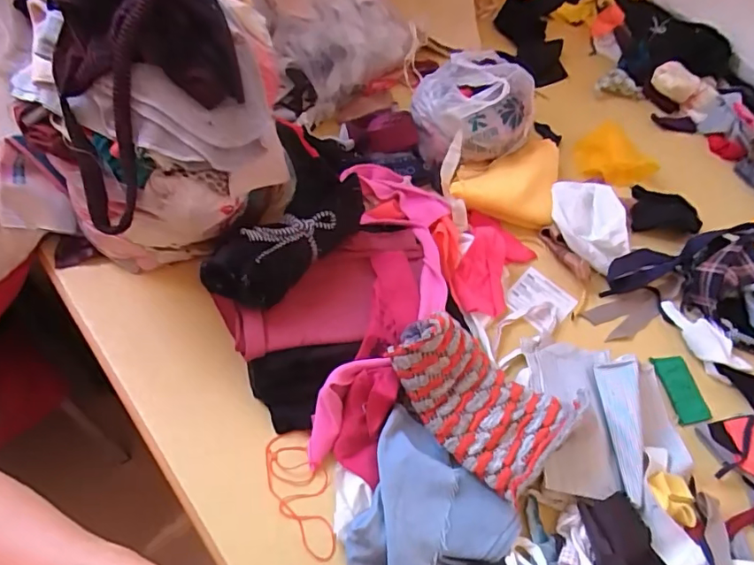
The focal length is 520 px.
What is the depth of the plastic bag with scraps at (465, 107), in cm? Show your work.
Edge pixels: (410, 107), (533, 107)
True size ≈ 21.1 cm
Apparent size = 533 - 410 = 123 px
Depth = focal length × true size / apparent size = 520 × 21.1 / 123 = 89.2 cm
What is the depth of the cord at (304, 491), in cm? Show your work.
Edge pixels: (303, 436), (315, 561)
True size ≈ 14.7 cm
Apparent size = √((315 - 303)² + (561 - 436)²) = 126 px
Depth = focal length × true size / apparent size = 520 × 14.7 / 126 = 60.7 cm
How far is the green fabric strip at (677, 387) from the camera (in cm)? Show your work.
Edge pixels: (666, 357), (697, 424)
True size ≈ 10.8 cm
Apparent size = √((697 - 666)² + (424 - 357)²) = 74 px
Depth = focal length × true size / apparent size = 520 × 10.8 / 74 = 75.9 cm
